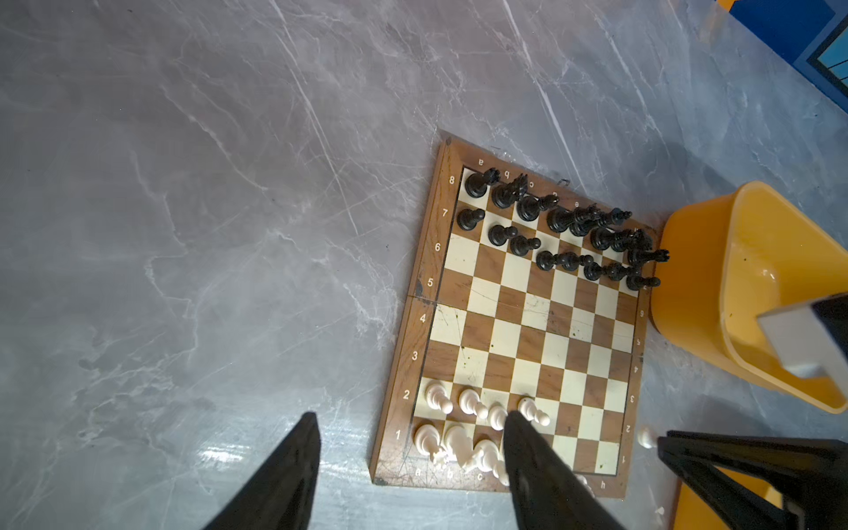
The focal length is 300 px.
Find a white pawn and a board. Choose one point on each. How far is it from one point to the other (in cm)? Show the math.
White pawn: pixel (472, 405), depth ≈ 21.3 cm
Board: pixel (510, 330), depth ≈ 24.0 cm
Difference in the image plane ≈ 5.7 cm
Depth difference = 24.0 - 21.3 = 2.7 cm
Distance = √(difference in the image plane² + depth difference²) = √(5.7² + 2.7²) = 6.3 cm
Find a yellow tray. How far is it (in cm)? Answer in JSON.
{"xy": [755, 260], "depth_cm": 37.0}
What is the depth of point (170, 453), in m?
0.18
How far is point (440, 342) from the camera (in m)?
0.22
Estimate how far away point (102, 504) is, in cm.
16.9
